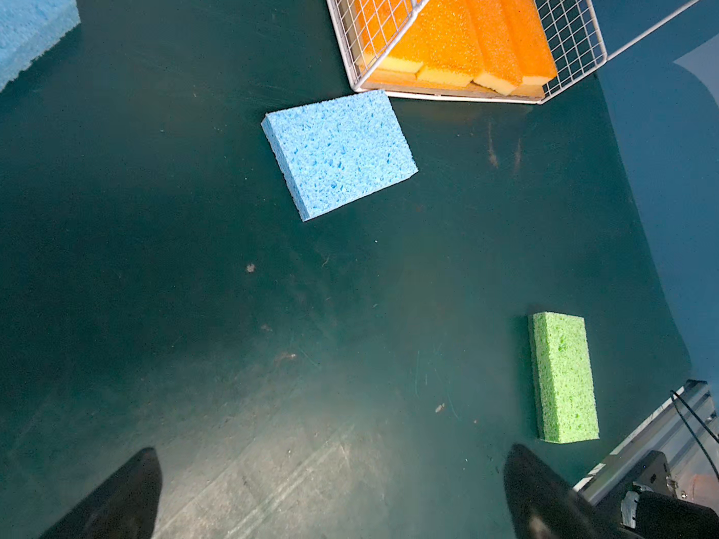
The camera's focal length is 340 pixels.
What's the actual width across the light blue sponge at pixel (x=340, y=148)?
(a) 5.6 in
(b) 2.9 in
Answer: (b) 2.9 in
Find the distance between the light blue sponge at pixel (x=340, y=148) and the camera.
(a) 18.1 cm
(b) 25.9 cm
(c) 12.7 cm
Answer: (b) 25.9 cm
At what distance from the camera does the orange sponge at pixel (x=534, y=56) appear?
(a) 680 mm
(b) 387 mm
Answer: (b) 387 mm
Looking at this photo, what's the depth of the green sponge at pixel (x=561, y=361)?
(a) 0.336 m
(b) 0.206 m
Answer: (a) 0.336 m
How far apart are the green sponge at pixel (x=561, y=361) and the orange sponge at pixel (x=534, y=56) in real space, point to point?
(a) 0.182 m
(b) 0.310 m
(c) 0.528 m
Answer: (b) 0.310 m
